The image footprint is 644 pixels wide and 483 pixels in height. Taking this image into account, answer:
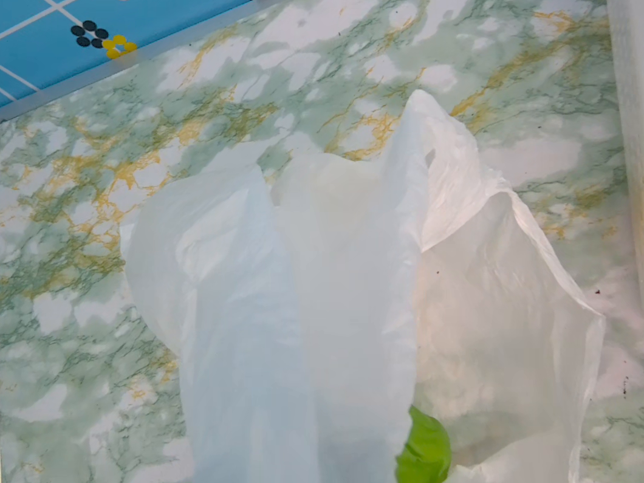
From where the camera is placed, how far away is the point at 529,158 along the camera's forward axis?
0.361 m

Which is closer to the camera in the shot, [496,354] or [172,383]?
[496,354]

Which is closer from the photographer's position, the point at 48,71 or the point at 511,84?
the point at 511,84

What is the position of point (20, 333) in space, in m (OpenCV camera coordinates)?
(-0.317, 0.090, 0.407)

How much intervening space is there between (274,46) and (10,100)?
35.5 cm

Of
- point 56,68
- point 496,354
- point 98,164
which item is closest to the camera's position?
point 496,354

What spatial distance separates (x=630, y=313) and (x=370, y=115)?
0.844 ft

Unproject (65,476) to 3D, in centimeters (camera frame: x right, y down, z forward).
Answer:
(-24.3, 20.7, 36.9)

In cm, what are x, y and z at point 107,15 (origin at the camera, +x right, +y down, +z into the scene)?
(-23.8, -23.4, 43.4)

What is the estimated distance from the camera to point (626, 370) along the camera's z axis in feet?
1.046

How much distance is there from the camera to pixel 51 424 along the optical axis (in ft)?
1.252

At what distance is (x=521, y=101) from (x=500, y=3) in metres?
0.096

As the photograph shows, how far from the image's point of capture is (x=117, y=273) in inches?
15.79

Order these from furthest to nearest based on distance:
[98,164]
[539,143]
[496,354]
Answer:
[98,164], [539,143], [496,354]

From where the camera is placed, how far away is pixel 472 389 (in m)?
0.331

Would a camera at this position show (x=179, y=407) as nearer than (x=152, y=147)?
Yes

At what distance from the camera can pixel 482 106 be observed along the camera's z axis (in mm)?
376

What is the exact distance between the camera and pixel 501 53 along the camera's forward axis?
1.256 ft

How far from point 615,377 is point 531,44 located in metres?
0.269

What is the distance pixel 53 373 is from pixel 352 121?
37.8 centimetres

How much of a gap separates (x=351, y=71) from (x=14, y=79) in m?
0.408

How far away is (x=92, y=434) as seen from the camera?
1.224ft

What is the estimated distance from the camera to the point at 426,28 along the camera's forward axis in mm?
400
